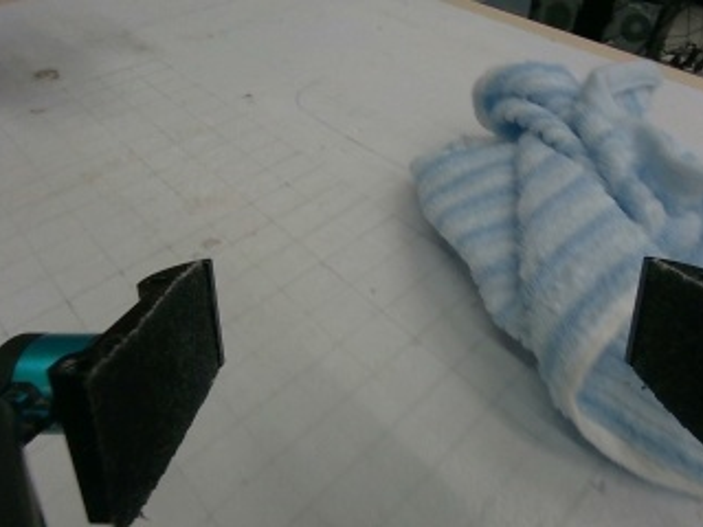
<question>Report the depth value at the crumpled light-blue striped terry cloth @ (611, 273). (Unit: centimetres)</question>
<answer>15.1 centimetres</answer>
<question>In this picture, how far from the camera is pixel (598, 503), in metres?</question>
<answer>0.148 metres</answer>
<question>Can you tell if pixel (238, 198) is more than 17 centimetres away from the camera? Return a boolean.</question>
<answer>true</answer>
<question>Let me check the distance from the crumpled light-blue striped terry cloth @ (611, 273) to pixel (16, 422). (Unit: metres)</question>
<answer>0.156 metres</answer>
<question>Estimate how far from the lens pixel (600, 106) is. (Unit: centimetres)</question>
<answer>20.0 centimetres</answer>
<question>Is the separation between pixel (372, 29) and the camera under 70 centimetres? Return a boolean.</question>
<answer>true</answer>
